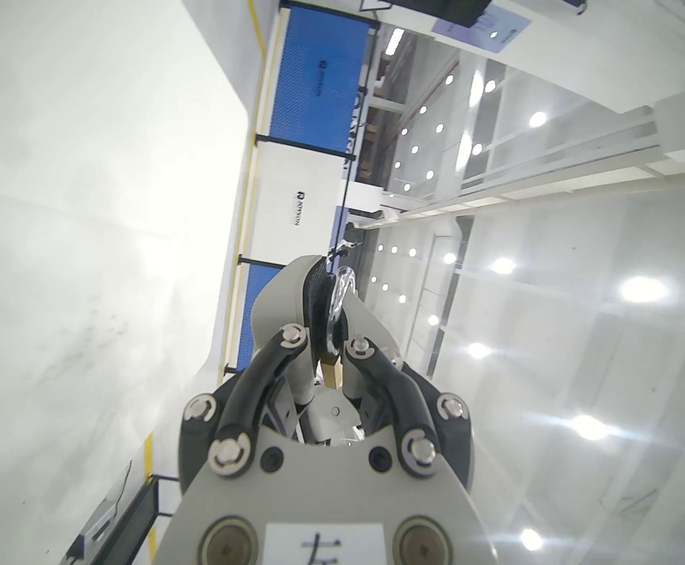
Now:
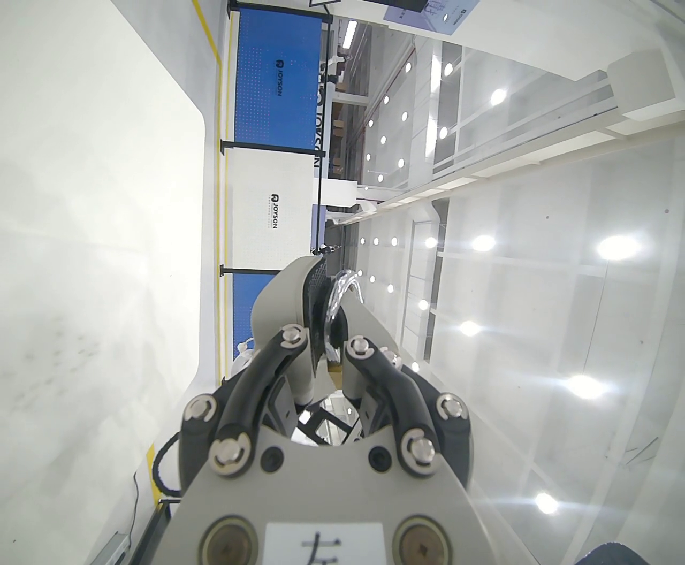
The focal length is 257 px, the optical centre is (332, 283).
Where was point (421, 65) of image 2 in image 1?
[463, 79]
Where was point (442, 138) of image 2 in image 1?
[475, 154]
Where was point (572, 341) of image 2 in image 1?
[583, 379]
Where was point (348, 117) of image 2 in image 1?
[382, 123]
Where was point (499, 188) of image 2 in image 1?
[527, 212]
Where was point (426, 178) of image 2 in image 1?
[454, 193]
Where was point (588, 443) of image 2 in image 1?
[584, 485]
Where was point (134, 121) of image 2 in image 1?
[186, 116]
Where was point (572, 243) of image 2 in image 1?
[596, 278]
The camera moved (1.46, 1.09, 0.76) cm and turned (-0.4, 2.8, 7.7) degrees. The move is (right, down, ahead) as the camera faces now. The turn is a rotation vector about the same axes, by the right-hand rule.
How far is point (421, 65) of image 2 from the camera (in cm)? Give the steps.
Match in image 1: (463, 79)
Lens distortion: too large to triangulate
Depth ≈ 761.0 cm
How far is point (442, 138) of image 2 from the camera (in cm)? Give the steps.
Match in image 1: (475, 154)
Lens distortion: small
Corrected for the turn = (475, 154) rotated by (0.4, -2.8, -7.7) degrees = (441, 138)
Disparity in x = 441 - 442 = -1 px, too small to triangulate
Depth ≈ 750.4 cm
